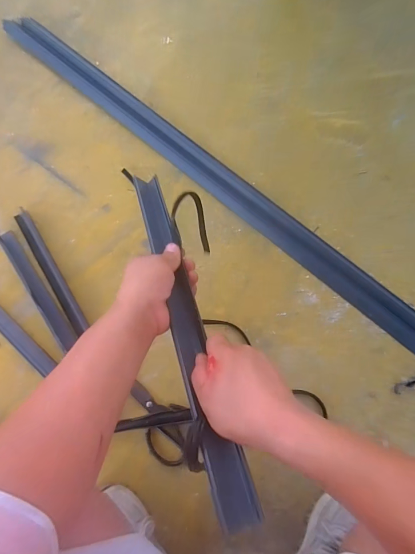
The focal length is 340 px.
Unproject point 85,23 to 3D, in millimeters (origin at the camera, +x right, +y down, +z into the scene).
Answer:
(-306, -634, 846)

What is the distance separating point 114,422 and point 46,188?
63.1 cm

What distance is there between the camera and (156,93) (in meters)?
0.809

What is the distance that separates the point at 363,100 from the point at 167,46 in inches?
19.20

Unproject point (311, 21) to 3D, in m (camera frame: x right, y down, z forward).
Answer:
(0.271, -0.663, 0.877)

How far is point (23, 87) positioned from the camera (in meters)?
0.813

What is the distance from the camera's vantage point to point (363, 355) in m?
0.677

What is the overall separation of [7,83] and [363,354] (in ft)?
3.354

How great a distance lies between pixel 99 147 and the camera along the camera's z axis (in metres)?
0.780

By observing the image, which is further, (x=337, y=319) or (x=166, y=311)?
(x=337, y=319)

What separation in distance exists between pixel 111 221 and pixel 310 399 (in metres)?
0.563

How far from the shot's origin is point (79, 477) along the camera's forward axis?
0.946 ft

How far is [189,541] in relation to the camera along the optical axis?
604mm

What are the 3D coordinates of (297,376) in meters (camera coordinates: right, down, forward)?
(0.180, 0.199, 0.676)

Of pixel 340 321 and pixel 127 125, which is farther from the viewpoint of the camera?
pixel 127 125

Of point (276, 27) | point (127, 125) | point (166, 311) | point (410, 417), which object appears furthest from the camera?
point (276, 27)

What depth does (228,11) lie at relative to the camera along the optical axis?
2.771 feet

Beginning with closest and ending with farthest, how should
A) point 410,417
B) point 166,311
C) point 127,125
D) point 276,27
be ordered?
point 166,311 → point 410,417 → point 127,125 → point 276,27

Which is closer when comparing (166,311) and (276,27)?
(166,311)

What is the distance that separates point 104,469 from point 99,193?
56.4cm

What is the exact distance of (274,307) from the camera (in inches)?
27.88

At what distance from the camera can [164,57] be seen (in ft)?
2.684

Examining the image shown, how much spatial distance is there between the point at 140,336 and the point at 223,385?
0.102 metres
